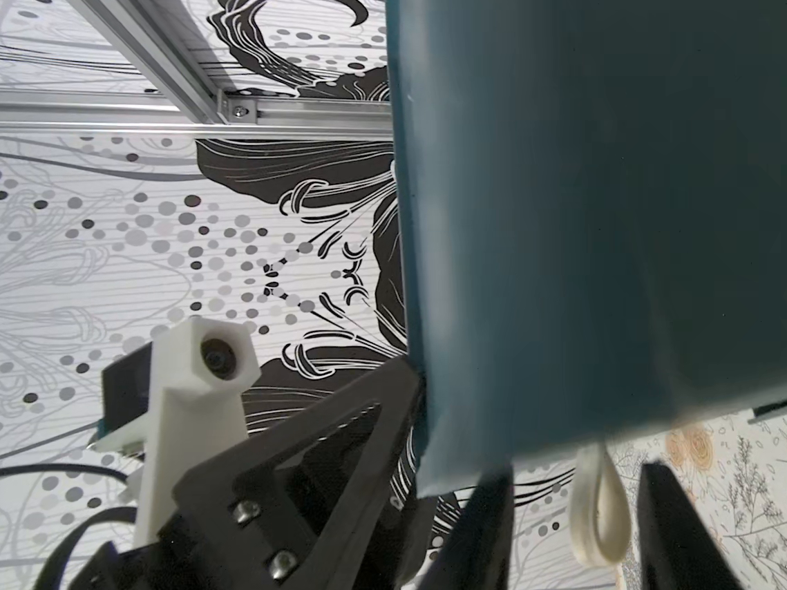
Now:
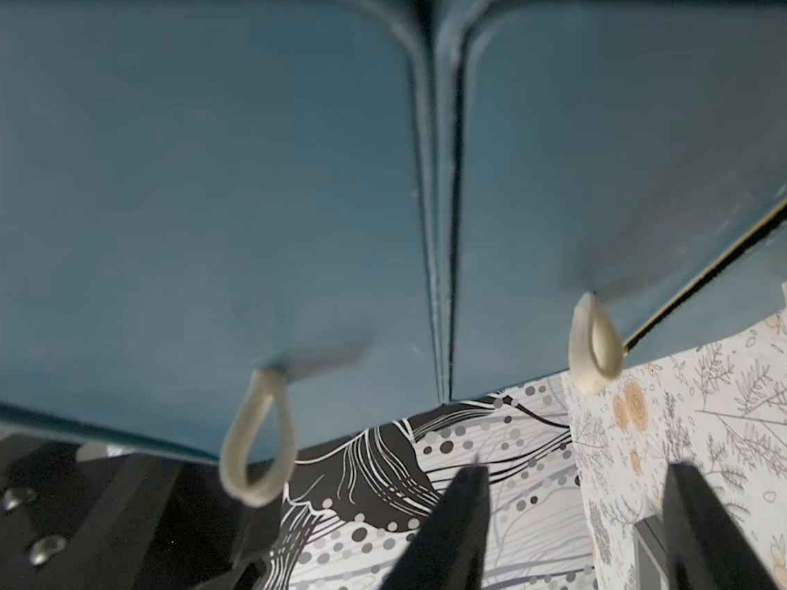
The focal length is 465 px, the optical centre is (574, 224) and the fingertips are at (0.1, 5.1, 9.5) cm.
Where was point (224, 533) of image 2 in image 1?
[389, 557]
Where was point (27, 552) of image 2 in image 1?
[267, 566]
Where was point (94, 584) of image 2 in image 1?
out of view
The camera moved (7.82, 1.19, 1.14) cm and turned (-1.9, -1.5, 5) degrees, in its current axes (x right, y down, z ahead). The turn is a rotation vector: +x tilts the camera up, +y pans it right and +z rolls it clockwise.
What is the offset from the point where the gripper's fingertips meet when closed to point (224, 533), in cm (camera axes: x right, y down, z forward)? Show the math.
Same point in image 1: (389, 557)
Lens distortion: small
Corrected for the turn = (389, 557) rotated by (1.9, 1.5, -5) degrees = (435, 545)
Shift in x = 435 - 224 = 211 px
Pixels from centre = 435 - 574 = -139 px
Depth = (focal length * move right - pixels from centre * move ahead) / shift = (465 * 7.82 - (-139) * 1.14) / 211 = (3636.3 - (-158.46)) / 211 = 3794.76 / 211 = 18.0 cm
Right of the camera ~ -13.6 cm
Down from the camera ~ 11.2 cm
Offset = (right, down, depth) - fingertips = (-13.6, 11.2, 18.0) - (0.1, 5.1, 9.5) = (-13.7, 6.1, 8.5) cm
Between the fingers? no
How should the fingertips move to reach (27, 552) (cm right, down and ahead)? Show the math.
Same point in image 1: (267, 566)
Lens distortion: small
Corrected for the turn = (267, 566) rotated by (1.9, 1.5, -5) degrees = (320, 561)
Shift in x = 320 - 27 = 293 px
Pixels from centre = 320 - 574 = -254 px
Depth = (focal length * move right - pixels from centre * move ahead) / shift = (465 * 7.82 - (-254) * 1.14) / 293 = (3636.3 - (-289.56)) / 293 = 3925.86 / 293 = 13.4 cm
Right of the camera ~ -15.8 cm
Down from the camera ~ 8.8 cm
Offset = (right, down, depth) - fingertips = (-15.8, 8.8, 13.4) - (0.1, 5.1, 9.5) = (-15.9, 3.7, 3.9) cm
Between the fingers? no
